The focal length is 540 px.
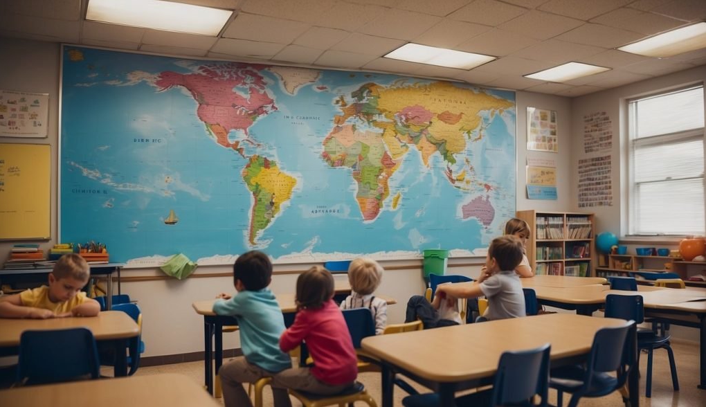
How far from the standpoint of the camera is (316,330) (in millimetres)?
2379

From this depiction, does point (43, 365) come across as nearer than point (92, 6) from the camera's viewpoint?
Yes

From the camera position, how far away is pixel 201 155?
208 inches

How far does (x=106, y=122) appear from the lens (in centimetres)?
495

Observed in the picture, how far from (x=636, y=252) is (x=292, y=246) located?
13.8 ft

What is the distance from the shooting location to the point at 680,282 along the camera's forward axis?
4.87 metres

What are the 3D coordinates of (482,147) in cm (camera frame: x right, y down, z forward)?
(164, -70, 678)

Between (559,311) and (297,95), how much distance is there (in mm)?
4341

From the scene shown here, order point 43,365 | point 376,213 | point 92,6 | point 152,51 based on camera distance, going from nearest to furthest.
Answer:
point 43,365 < point 92,6 < point 152,51 < point 376,213

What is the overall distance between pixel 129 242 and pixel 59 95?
1.44m

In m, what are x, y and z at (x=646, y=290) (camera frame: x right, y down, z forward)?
(2.45, 0.73, 4.49)

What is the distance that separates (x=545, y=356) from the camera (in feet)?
7.09

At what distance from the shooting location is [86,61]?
490 centimetres

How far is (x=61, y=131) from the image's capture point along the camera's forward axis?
479cm

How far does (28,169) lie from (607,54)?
5680mm

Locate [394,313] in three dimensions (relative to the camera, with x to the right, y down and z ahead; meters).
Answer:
(0.48, 1.27, 6.16)

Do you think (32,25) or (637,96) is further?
(637,96)

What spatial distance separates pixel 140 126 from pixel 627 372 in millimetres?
4420

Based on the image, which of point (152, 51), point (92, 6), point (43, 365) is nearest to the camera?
point (43, 365)

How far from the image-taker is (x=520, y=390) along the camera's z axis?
2.06m

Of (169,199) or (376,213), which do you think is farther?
(376,213)

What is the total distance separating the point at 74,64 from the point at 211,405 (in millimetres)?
4308

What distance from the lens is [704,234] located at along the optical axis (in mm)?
5965
